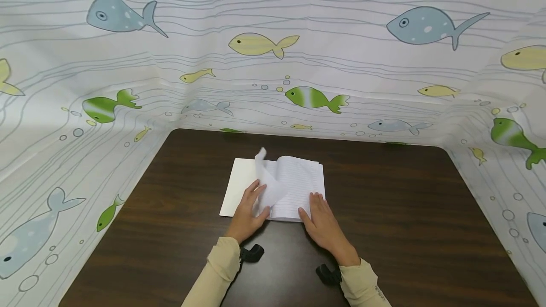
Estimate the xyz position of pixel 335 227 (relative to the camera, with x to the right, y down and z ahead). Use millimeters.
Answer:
(139, 193, 466)

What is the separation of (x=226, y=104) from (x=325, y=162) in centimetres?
42.1

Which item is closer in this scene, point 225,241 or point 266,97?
point 225,241

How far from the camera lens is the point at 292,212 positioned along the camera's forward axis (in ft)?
1.689

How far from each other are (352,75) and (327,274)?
501 mm

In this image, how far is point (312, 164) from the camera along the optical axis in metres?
0.638

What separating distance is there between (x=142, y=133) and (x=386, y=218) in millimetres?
747

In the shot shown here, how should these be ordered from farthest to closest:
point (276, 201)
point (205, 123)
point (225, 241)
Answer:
point (205, 123), point (276, 201), point (225, 241)

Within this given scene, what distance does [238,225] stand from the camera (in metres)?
0.461

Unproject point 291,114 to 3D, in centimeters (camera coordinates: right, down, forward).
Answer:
(4.5, -13.3, 61.0)

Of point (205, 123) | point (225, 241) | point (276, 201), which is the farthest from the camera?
point (205, 123)

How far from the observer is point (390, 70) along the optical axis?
44.3cm

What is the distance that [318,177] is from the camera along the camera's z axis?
0.614 meters

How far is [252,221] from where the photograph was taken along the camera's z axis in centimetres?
47.0

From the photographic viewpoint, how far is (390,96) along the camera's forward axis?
1.631 ft

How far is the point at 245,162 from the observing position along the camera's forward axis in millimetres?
638

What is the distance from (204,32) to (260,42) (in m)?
0.111

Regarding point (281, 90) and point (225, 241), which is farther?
point (281, 90)

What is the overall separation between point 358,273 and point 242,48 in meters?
0.558

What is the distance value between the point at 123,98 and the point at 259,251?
56.1 centimetres

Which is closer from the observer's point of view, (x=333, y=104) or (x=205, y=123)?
(x=333, y=104)

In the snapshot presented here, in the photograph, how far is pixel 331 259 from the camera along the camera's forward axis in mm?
460

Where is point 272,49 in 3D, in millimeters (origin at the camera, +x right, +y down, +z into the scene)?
(-10, -254, 437)
